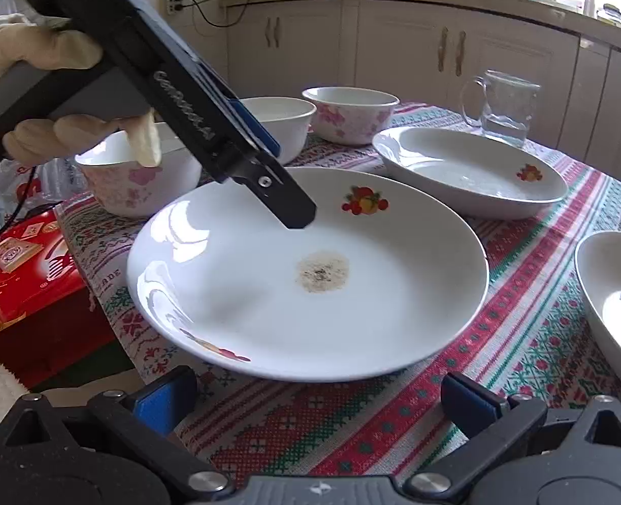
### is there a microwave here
No

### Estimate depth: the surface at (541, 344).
17.0 centimeters

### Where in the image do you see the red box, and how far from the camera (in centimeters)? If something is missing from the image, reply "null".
(13, 267), 44.1 centimeters

